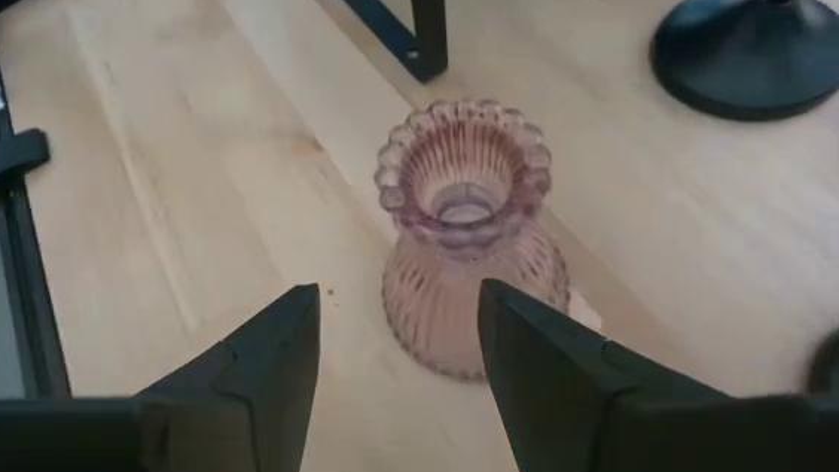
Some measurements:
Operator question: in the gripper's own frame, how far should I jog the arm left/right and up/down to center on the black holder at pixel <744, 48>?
right 14.2 cm and up 5.2 cm
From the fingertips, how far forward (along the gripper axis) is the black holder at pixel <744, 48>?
10.4 cm
